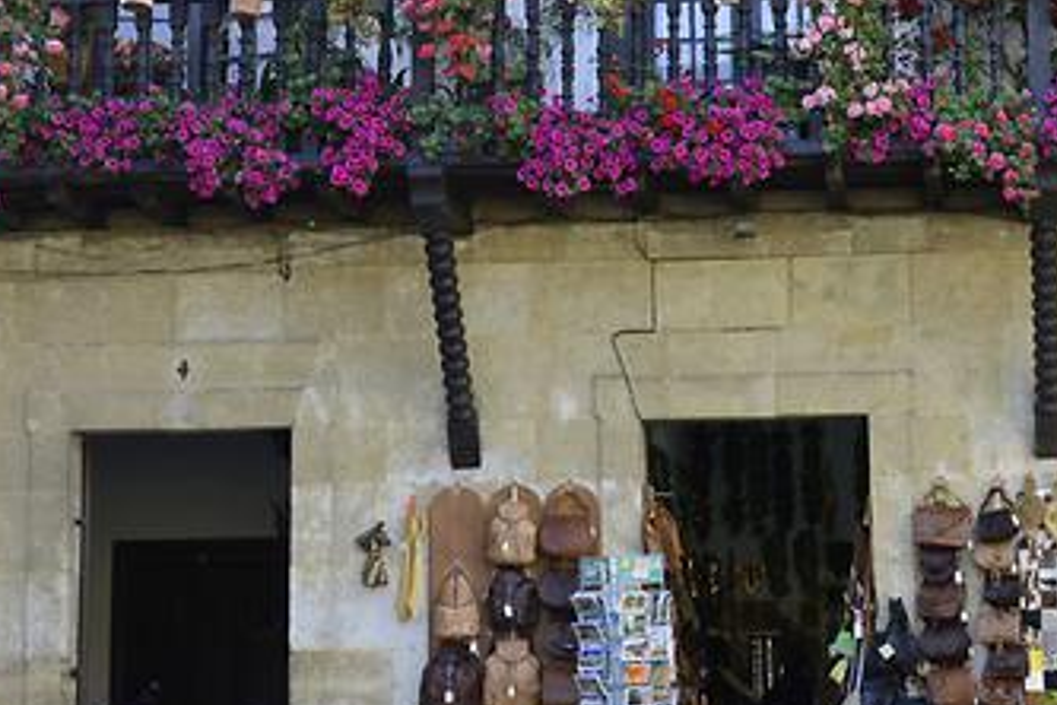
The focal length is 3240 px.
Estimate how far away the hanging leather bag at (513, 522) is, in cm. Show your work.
Opposite edges: (515, 484), (509, 568)
True size ≈ 38.4 cm
Apparent size = √((515 - 509)² + (568 - 484)²) = 84 px
Depth = focal length × true size / apparent size = 3240 × 38.4 / 84 = 1481.1 cm
